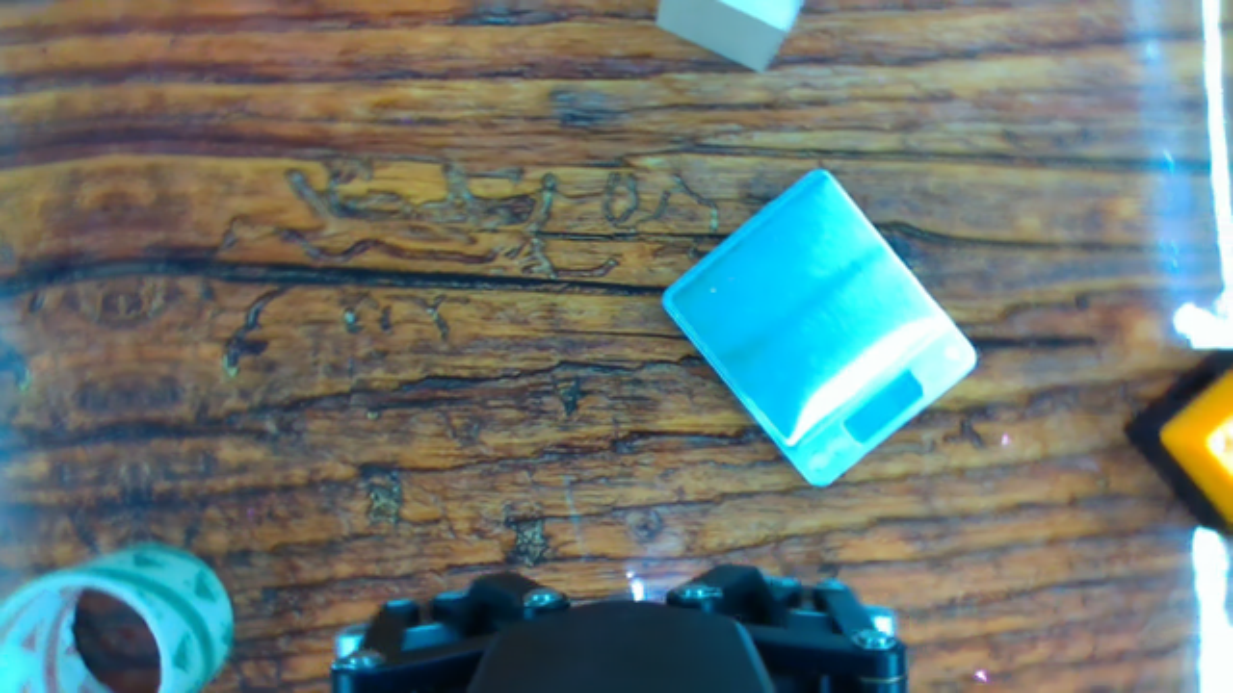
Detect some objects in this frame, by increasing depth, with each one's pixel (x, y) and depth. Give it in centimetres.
1. green tape roll: [185, 607]; 40.3 cm
2. silver digital scale: [806, 312]; 42.8 cm

